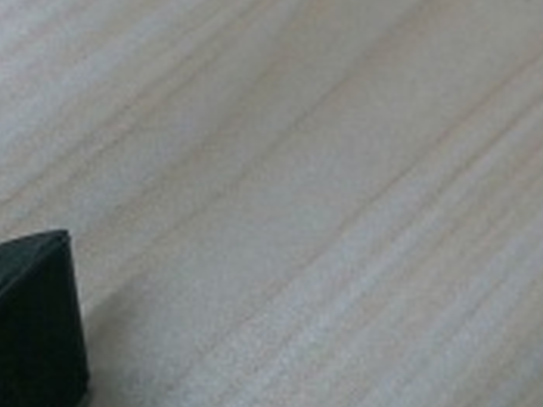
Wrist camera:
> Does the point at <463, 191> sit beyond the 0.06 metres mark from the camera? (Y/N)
Y
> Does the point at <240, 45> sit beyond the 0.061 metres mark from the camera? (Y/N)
Y
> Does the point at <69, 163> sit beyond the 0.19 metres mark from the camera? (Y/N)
N
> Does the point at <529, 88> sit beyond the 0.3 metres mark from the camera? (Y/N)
N
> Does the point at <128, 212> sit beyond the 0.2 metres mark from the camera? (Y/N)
N
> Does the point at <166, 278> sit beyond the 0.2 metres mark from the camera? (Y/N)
N
